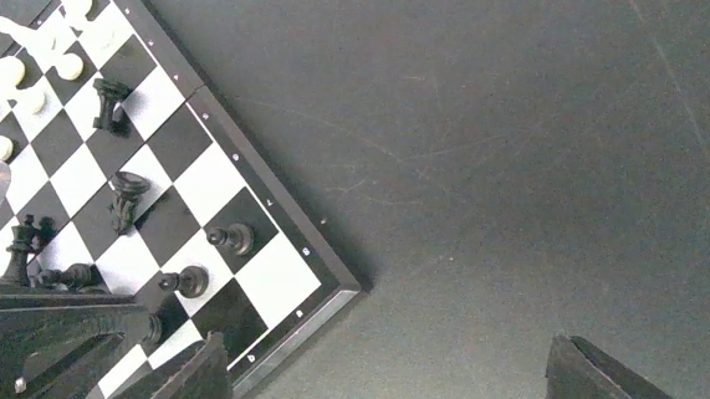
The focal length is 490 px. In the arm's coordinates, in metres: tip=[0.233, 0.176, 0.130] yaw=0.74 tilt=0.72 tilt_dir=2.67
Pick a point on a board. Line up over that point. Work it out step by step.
Board: pixel (270, 297)
Going straight down, the gripper lands at: (471, 330)
Offset right in the image ≈ -0.089 m
Offset up in the image ≈ 0.014 m
Image right, in the arm's axes = (cos(yaw), sin(yaw)) = (cos(0.74), sin(0.74)) = (0.738, 0.674)
Image up, in the arm's axes = (-sin(yaw), cos(yaw)) = (-0.674, 0.738)
Move = offset right × image right + offset up × image up = -0.089 × (0.738, 0.674) + 0.014 × (-0.674, 0.738) = (-0.075, -0.050) m
New position = tip + move = (0.233, 0.176) + (-0.075, -0.050) = (0.158, 0.126) m
Length of the move = √((-0.075)² + (-0.050)²) = 0.090 m
Lined up to begin with (within 0.02 m)? 0.090 ≥ 0.02, so no
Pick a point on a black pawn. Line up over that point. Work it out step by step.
Black pawn: pixel (189, 282)
Going straight down, the gripper lands at: (471, 330)
Offset right in the image ≈ -0.131 m
Offset up in the image ≈ 0.021 m
Image right, in the arm's axes = (cos(yaw), sin(yaw)) = (cos(0.74), sin(0.74)) = (0.738, 0.674)
Image up, in the arm's axes = (-sin(yaw), cos(yaw)) = (-0.674, 0.738)
Move = offset right × image right + offset up × image up = -0.131 × (0.738, 0.674) + 0.021 × (-0.674, 0.738) = (-0.111, -0.073) m
New position = tip + move = (0.233, 0.176) + (-0.111, -0.073) = (0.122, 0.103) m
Length of the move = √((-0.111)² + (-0.073)²) = 0.133 m
Lined up to begin with (within 0.02 m)? 0.133 ≥ 0.02, so no
